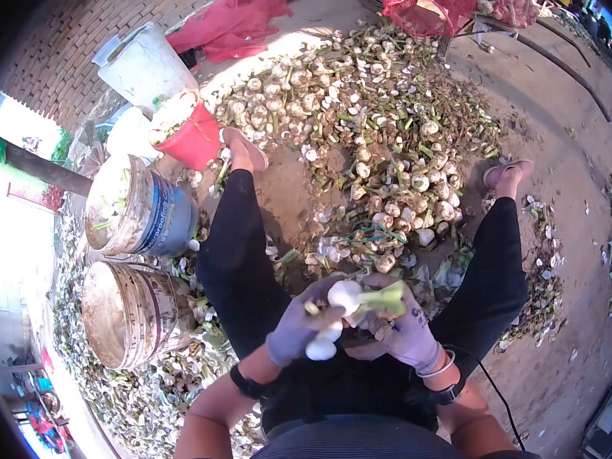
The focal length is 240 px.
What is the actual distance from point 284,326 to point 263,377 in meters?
0.095

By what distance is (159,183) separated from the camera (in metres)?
0.640

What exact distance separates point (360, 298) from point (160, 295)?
592mm

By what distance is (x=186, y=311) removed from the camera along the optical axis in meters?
0.660

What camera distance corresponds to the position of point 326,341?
12.46 inches

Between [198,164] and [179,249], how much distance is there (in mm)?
350

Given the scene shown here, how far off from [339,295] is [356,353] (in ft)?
0.975

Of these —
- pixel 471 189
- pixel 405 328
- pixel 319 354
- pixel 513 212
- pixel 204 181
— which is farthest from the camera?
pixel 204 181

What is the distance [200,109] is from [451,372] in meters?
0.970

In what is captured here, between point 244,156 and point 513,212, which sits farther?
point 244,156

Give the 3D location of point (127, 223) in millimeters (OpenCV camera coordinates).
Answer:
(-479, -19, 498)

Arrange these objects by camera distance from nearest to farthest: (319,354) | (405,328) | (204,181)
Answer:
(405,328) → (319,354) → (204,181)

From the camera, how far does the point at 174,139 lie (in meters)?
0.653

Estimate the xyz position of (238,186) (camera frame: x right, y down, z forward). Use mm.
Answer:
(-198, -127, 665)

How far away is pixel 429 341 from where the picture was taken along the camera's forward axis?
26.6cm

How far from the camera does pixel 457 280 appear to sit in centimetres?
61.6

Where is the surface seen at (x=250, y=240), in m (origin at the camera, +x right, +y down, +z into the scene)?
(-0.133, 0.025, 0.553)

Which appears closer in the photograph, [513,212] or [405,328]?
[405,328]

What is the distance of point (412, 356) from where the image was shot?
261mm

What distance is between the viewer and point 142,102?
810 mm

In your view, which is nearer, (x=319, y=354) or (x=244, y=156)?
(x=319, y=354)

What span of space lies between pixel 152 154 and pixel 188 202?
1.598 feet

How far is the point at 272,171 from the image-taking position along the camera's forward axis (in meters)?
0.825
